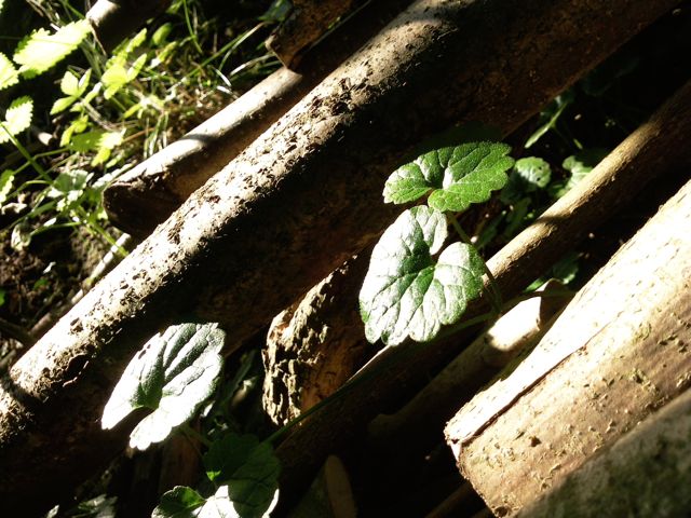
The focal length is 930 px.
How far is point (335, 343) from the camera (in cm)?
39.9
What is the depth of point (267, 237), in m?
0.361
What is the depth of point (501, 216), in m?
0.439
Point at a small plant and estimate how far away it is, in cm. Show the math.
Pixel: (420, 240)
Endpoints: (390, 343), (472, 140)
Span in pixels = √((472 − 390)² + (343 − 140)²) = 219 px
True span ≈ 7.4 cm
Depth = focal length × true span ÷ span in pixels = 930 × 7.4 ÷ 219 = 31.4 cm
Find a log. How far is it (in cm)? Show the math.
Pixel: (468, 376)
Endpoints: (385, 447), (563, 289)
Span in pixels = √((563 − 385)² + (447 − 289)²) = 238 px
True span ≈ 9.2 cm
Depth = focal length × true span ÷ span in pixels = 930 × 9.2 ÷ 238 = 35.9 cm
